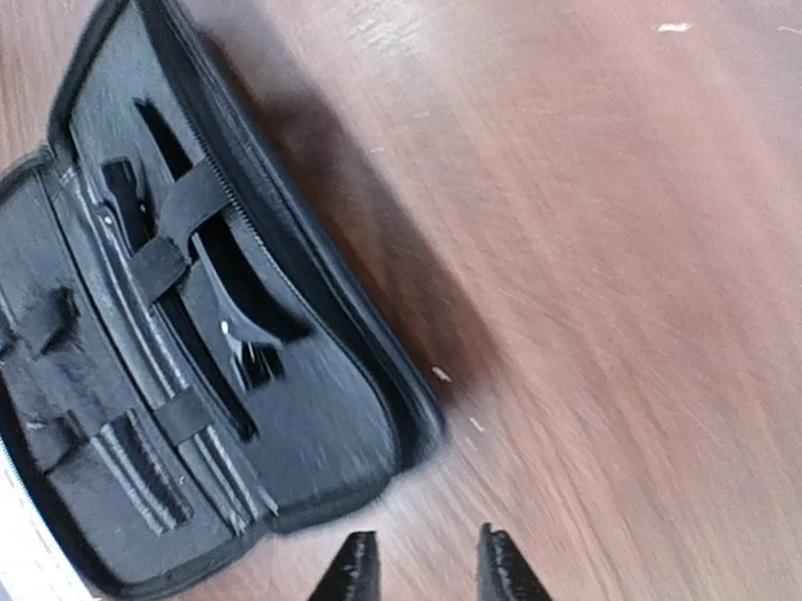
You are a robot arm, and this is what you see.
### Give the along-axis distance from the fingertip plane to the black elastic strap at column 183, row 415. Measure in mm.
80 millimeters

### If the end effector travels 60 millimeters straight along where it's pointed, does it stop short of the zip case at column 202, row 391? Answer yes or no.
yes

### Follow the gripper's pointing line: does it get within 40 millimeters of the zip case? Answer yes or no.
no

### What's the left-right separation from the fingertips to the black elastic strap at column 183, row 415? Measure in mm.
left 97 millimeters

